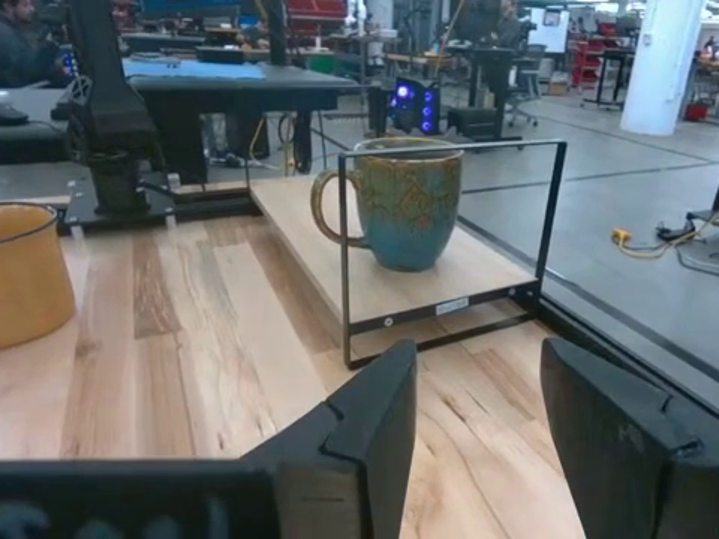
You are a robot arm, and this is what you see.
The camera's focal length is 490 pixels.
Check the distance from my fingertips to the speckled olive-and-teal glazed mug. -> Looks like 12.8 in.
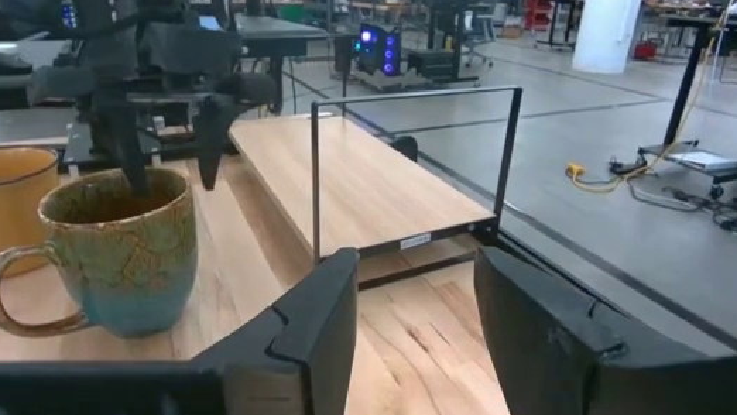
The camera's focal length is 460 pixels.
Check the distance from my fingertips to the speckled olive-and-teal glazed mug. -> Looks like 10.7 in.
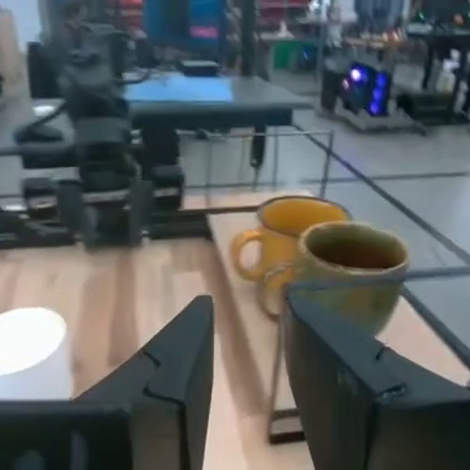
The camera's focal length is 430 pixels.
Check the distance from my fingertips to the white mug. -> Looks like 13.2 in.
